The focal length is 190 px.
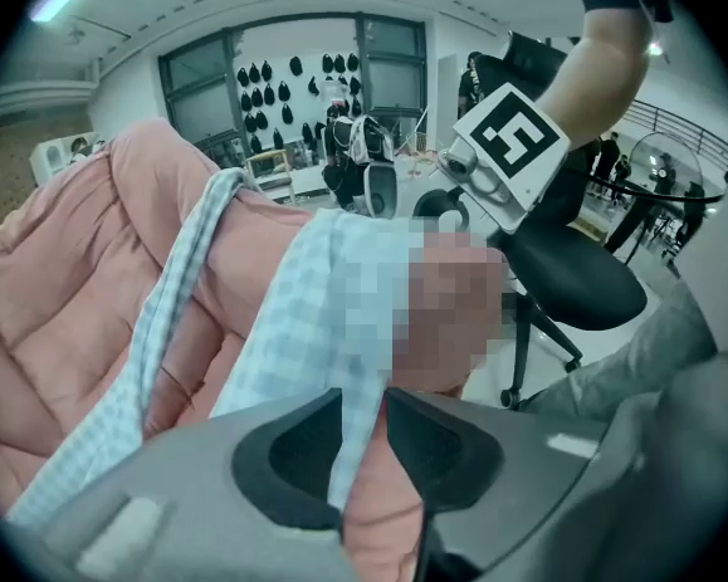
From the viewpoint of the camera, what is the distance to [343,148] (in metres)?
1.251

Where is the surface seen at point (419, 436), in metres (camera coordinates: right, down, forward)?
(0.026, 0.067, 0.072)

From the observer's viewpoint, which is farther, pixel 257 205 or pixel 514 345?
pixel 514 345

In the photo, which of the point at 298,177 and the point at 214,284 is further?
the point at 298,177

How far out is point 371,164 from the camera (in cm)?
125.2

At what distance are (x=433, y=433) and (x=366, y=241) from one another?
0.129m

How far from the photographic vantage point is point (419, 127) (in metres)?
2.277

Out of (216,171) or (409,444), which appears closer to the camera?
(409,444)

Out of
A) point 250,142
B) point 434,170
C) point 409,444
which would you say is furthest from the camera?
point 250,142

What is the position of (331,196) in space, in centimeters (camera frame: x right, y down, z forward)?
(-40.7, -118.8, 222.8)

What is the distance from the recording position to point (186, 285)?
0.163 m

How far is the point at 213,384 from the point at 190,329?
99 mm

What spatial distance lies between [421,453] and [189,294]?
0.253 m

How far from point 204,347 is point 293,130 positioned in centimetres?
297.8

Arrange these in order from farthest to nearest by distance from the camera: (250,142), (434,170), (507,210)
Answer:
(250,142) → (434,170) → (507,210)

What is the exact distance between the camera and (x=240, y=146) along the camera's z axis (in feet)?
6.309

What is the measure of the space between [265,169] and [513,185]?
2.949m

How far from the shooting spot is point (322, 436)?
74 millimetres

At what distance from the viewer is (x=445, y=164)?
15.9 centimetres

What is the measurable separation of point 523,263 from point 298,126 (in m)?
2.998

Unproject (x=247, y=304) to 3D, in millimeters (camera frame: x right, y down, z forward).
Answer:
(-135, 16, 198)

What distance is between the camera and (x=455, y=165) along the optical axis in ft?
0.491

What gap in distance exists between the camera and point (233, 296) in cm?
19.8
